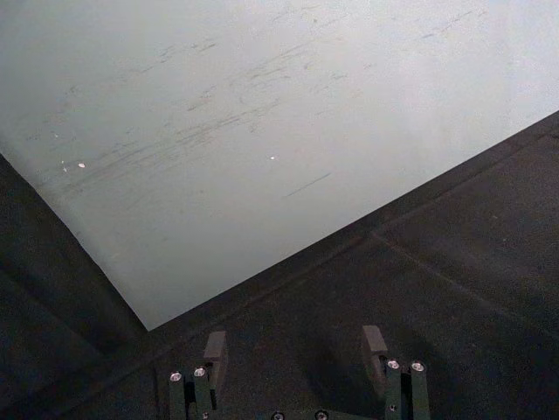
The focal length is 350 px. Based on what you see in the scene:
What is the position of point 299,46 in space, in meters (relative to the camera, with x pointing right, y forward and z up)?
(0.035, 0.667, 0.307)

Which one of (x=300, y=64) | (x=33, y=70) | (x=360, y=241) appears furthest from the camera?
(x=300, y=64)

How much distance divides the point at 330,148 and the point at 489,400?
23.21 inches

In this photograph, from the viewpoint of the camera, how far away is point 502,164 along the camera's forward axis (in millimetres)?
441

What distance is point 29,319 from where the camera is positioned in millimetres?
537

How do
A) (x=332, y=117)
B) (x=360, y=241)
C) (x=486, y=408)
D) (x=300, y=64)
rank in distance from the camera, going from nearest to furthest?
1. (x=486, y=408)
2. (x=360, y=241)
3. (x=300, y=64)
4. (x=332, y=117)

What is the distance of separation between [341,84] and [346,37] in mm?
91

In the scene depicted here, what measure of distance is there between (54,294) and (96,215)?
0.150 m

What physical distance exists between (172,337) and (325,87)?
0.549 m

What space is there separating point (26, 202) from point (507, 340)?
2.157ft

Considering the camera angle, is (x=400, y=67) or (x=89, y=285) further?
(x=400, y=67)

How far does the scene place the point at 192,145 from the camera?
0.655m

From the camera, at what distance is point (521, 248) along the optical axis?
32.0 centimetres

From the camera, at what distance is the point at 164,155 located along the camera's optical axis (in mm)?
644

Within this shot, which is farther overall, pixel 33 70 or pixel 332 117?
pixel 332 117

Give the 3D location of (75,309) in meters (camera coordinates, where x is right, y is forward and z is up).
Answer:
(-0.358, 0.594, -0.182)

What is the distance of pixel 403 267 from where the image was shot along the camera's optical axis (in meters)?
0.351

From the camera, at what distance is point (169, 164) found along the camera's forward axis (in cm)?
65.2

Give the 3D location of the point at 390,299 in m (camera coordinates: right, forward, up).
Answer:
(0.103, 0.321, -0.089)

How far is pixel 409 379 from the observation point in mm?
141

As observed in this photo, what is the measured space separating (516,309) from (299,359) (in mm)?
181

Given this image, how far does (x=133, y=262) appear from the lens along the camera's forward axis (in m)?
0.684

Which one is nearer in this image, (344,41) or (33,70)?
(33,70)
